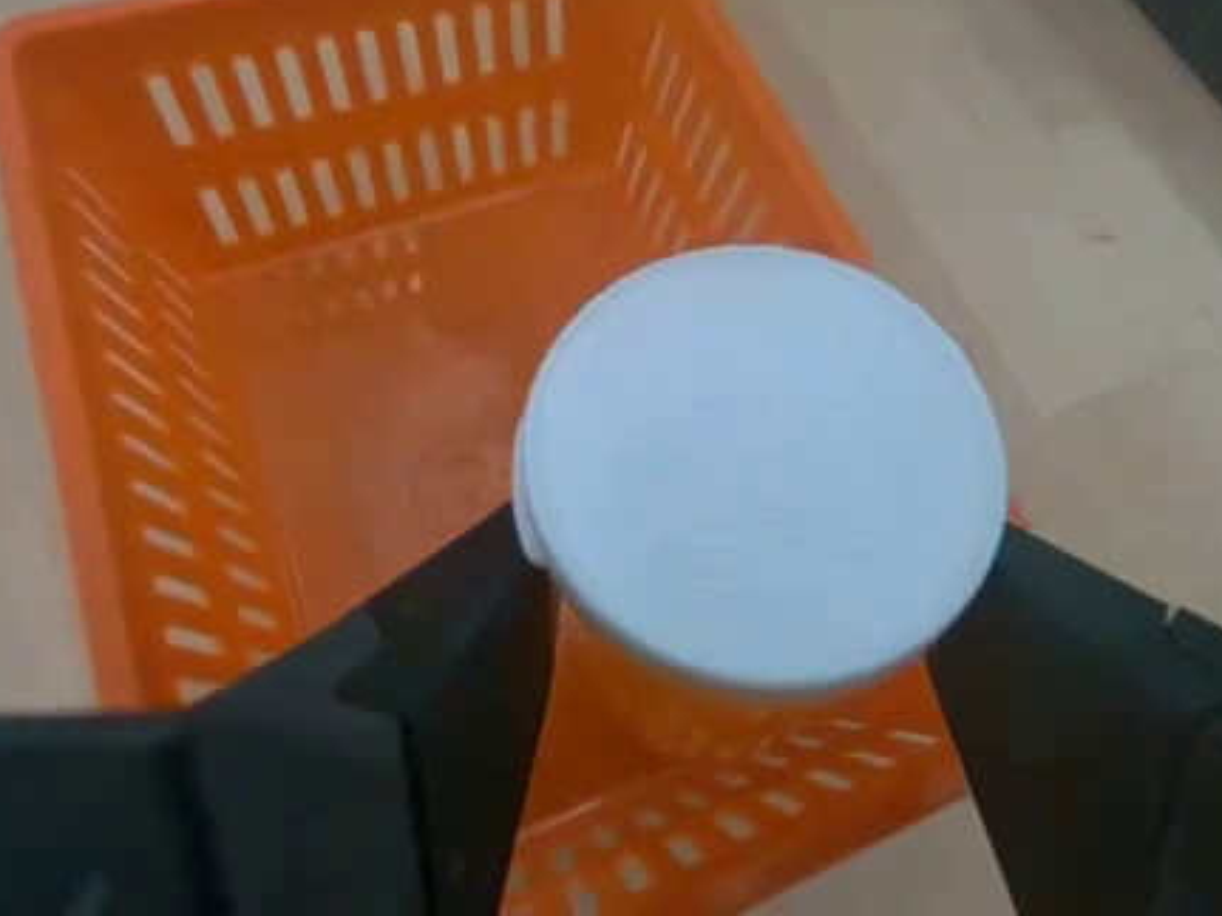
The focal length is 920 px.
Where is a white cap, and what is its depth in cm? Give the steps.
Pixel: (764, 458)
Opposite edges: (545, 359), (981, 578)
Apparent size = √((981 - 545)² + (578 - 359)²) = 488 px
True size ≈ 4.7 cm
Depth = focal length × true size / apparent size = 920 × 4.7 / 488 = 8.9 cm
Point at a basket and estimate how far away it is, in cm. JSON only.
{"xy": [347, 163], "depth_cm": 17.9}
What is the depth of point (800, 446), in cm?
8.9
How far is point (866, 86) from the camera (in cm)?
22.8
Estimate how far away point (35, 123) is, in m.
0.136
